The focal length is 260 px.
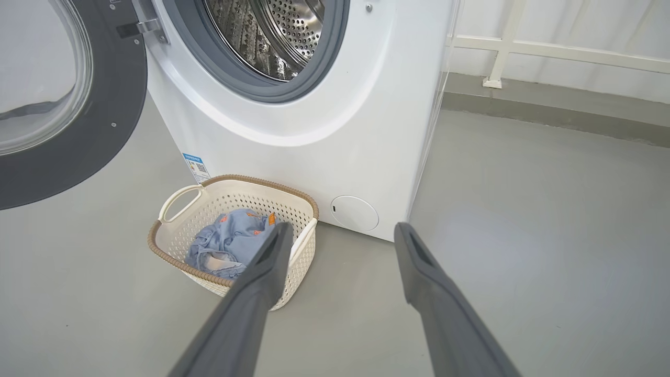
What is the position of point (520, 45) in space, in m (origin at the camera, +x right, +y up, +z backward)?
(0.665, 0.513, -0.899)

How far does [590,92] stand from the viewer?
3.146ft

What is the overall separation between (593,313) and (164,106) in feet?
2.969

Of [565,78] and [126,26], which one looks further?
[565,78]

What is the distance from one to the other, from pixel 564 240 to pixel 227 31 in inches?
31.89

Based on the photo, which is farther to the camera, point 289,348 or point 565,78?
point 565,78

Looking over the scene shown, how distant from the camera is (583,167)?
729mm

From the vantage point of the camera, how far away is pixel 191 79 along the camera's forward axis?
0.477 metres

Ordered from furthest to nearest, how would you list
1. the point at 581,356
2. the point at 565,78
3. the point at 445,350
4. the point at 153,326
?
the point at 565,78
the point at 153,326
the point at 581,356
the point at 445,350

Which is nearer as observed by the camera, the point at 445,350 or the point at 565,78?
the point at 445,350

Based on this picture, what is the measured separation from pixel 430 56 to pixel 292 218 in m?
0.382

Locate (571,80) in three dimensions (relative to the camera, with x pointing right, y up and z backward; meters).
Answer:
(0.924, 0.422, -0.969)

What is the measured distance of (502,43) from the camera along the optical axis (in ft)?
2.980

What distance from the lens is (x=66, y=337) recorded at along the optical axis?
447 millimetres

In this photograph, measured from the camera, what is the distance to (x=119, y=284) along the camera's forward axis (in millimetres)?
520

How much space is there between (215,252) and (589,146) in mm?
1126

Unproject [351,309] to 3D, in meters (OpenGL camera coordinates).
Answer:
(0.030, -0.213, -0.455)

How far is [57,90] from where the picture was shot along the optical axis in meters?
0.344

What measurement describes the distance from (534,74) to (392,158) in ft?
3.364

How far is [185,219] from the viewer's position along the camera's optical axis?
50.6cm

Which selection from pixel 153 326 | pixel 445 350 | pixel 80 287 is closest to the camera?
pixel 445 350

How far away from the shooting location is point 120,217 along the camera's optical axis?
65.8 centimetres

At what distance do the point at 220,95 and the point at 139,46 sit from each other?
14.0 cm
